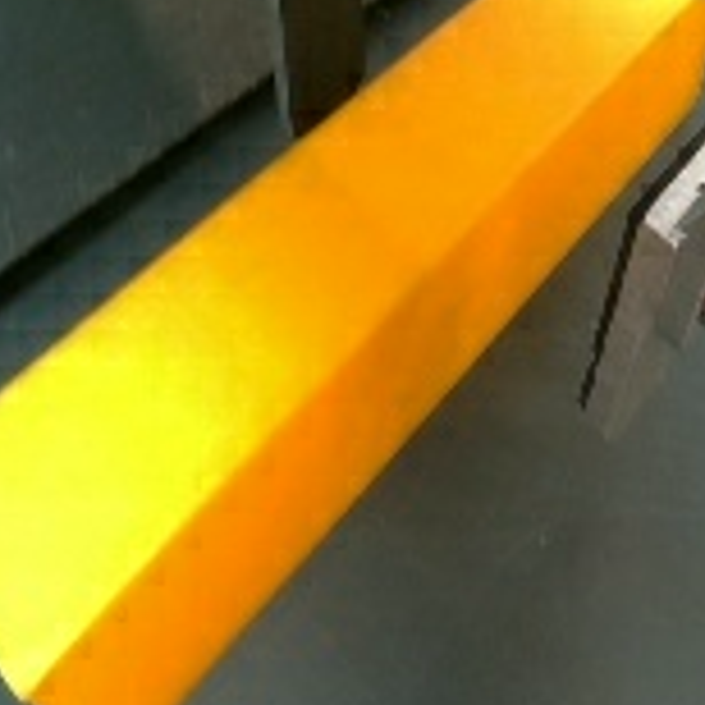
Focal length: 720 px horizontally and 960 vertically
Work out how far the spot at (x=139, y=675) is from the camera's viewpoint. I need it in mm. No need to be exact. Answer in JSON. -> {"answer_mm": 117}
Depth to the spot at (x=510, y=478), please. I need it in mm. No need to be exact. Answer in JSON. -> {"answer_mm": 150}
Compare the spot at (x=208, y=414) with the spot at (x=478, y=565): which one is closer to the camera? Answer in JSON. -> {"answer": "spot at (x=208, y=414)"}
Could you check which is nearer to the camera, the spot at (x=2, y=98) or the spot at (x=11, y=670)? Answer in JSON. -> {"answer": "spot at (x=11, y=670)"}
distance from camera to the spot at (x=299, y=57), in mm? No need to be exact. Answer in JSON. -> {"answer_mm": 163}
